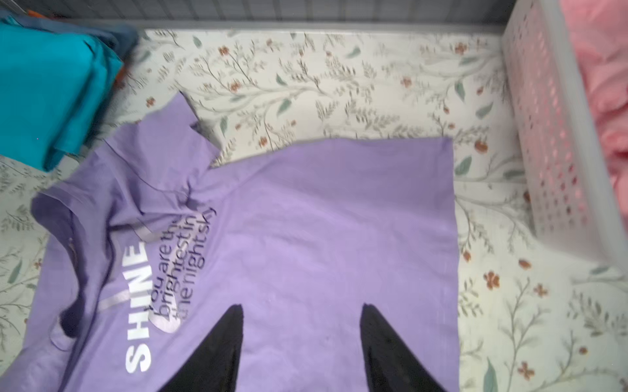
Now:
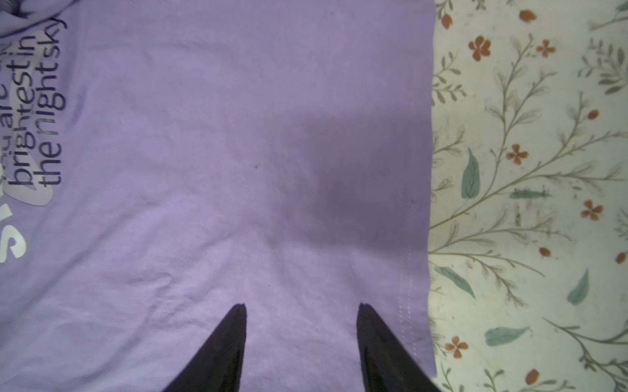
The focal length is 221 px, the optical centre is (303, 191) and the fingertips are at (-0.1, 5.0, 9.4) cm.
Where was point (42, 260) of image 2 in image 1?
[157, 377]
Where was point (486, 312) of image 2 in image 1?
out of view
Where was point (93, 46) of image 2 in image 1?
[230, 230]
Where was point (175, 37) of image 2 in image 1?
[283, 231]
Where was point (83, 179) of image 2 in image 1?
[203, 319]
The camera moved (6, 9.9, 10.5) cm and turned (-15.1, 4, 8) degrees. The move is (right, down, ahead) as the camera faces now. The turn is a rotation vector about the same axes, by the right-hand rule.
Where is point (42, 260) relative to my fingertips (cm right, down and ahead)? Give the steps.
Same point in image 1: (157, 377)
Lens distortion: small
Corrected for the turn = (157, 377) rotated by (15.1, -4, -8) degrees = (182, 315)
Shift in x = 182 - 42 = 140 px
Pixels from centre = 182 - 303 = -121 px
Depth = (focal length * move right - pixels from centre * move ahead) / shift = (221 * 6 - (-121) * 10.5) / 140 = (1326 - (-1270.5)) / 140 = 2596.5 / 140 = 18.5 cm
Right of the camera: about -22.0 cm
Down from the camera: about 5.5 cm
From the fingertips = (right, down, depth) - fingertips = (-22.0, 5.5, 18.5) - (-0.1, 5.0, 9.4) = (-21.9, 0.5, 9.1) cm
Is that point where the fingertips would close? no
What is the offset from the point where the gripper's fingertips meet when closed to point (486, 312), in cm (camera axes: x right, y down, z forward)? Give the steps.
Same point in image 1: out of view, so can't triangulate
Depth: about 16.2 cm
Right of the camera: about 13.5 cm
Down from the camera: about 8.4 cm
From the fingertips = (right, down, depth) - fingertips = (13.5, 8.4, 16.2) - (-0.1, 5.0, 9.4) = (13.6, 3.4, 6.8) cm
Is that point where the fingertips would close? no
